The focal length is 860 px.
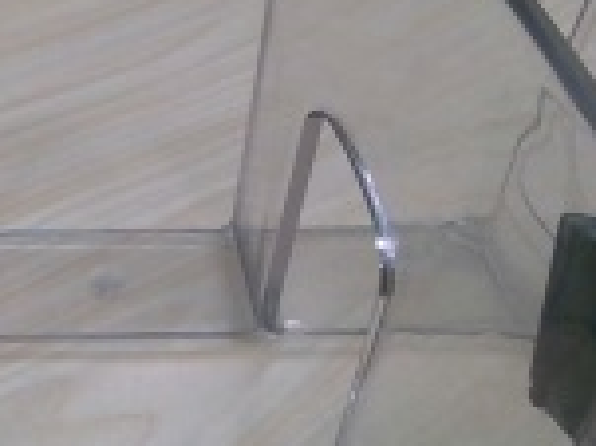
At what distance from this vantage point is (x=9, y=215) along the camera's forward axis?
25.3 centimetres

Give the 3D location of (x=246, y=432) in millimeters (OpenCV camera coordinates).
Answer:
(-13, 50, 210)

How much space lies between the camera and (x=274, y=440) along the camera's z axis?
211mm

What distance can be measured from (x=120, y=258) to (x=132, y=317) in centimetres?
2.4

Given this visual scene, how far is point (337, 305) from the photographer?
9.59 inches

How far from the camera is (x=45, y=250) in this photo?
244 mm

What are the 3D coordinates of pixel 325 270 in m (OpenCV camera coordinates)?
(0.007, 0.013, 0.245)

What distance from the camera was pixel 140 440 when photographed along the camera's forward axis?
203mm

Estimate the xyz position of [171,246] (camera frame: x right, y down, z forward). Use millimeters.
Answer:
(-38, 7, 255)

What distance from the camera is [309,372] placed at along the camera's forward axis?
0.228 meters

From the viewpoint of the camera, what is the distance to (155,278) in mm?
245

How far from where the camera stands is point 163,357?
22.3 centimetres

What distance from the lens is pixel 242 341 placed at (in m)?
0.233
